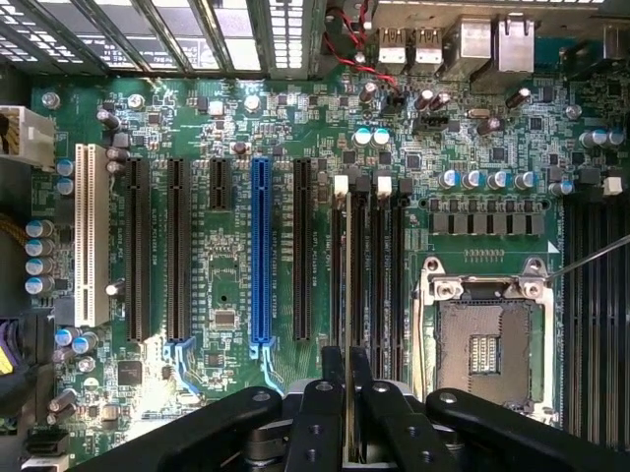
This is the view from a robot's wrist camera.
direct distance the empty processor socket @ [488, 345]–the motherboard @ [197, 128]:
18.8 centimeters.
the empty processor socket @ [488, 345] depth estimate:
20.2 centimeters.
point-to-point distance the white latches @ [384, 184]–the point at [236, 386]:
12.6 centimeters.
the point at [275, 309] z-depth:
19.9 centimeters.
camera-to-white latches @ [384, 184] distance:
18.3 centimeters.
